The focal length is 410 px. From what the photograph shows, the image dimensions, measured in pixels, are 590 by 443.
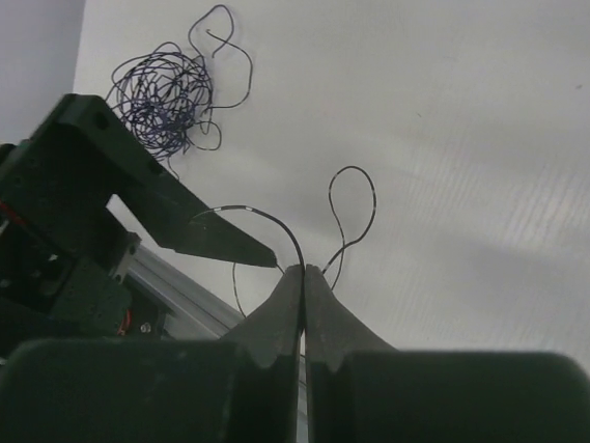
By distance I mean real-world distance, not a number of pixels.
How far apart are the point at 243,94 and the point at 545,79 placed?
0.887 ft

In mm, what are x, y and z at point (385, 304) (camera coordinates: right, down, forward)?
(71, 65, 316)

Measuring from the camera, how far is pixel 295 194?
373 mm

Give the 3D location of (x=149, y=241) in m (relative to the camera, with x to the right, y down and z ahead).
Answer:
(-0.184, 0.025, 0.518)

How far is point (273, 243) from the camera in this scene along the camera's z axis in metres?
0.389

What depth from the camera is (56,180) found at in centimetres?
17.7

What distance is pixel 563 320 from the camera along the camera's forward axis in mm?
242

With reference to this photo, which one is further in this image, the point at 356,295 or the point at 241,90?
the point at 241,90

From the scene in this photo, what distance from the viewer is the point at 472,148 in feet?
0.907

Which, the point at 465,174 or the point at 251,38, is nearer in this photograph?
the point at 465,174

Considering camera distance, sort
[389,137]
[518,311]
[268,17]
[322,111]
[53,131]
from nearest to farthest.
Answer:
[53,131] < [518,311] < [389,137] < [322,111] < [268,17]

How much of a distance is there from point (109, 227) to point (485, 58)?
0.858 feet

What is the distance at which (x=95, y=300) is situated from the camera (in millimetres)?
199

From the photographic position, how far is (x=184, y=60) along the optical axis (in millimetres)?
445

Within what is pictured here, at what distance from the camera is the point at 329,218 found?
0.349 meters

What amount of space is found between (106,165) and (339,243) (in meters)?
0.200

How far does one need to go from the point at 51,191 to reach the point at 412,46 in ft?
0.858

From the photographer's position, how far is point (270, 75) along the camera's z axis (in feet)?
1.289

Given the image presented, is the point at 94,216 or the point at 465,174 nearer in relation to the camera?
the point at 94,216

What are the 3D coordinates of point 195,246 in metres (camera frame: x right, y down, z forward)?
(-0.058, 0.015, 0.239)

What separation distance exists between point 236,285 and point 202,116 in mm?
191

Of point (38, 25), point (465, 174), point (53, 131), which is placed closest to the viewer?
point (53, 131)

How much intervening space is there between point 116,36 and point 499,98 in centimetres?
52.2
